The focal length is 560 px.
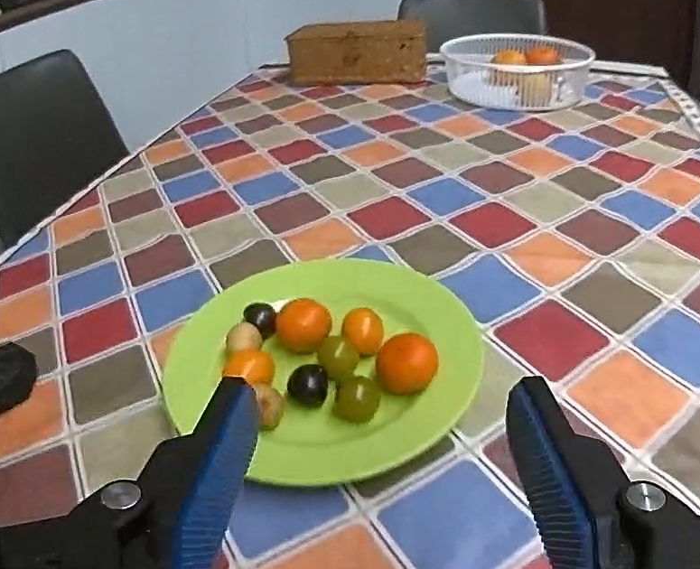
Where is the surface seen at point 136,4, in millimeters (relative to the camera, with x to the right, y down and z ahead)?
(-630, -792, 1378)

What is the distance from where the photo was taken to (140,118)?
148.6cm

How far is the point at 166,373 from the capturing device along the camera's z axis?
1.227ft

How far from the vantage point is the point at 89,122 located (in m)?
1.151

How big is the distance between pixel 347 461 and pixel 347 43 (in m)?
0.830

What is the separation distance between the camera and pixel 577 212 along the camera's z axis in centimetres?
53.5

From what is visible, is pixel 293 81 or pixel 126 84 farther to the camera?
pixel 126 84

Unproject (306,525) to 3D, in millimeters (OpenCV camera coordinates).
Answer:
(-25, 135, 293)

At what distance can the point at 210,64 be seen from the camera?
179.5 cm

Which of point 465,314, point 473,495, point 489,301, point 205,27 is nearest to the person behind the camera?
point 473,495

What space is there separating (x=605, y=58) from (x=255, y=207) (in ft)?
7.050

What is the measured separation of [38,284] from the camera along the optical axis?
520 mm

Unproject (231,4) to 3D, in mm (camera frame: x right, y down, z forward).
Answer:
(-458, -1035, 1868)

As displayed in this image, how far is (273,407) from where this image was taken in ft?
1.110

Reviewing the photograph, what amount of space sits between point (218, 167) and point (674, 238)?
22.02 inches

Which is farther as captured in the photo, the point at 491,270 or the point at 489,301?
the point at 491,270

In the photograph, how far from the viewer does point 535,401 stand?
0.109 m

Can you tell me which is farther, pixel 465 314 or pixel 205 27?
pixel 205 27

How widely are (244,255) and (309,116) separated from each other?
0.394 meters

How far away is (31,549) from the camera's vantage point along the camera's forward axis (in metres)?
0.074

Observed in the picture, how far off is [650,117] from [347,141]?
18.67 inches

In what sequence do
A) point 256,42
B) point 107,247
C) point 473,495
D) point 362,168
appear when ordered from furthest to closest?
1. point 256,42
2. point 362,168
3. point 107,247
4. point 473,495

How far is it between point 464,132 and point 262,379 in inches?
20.30
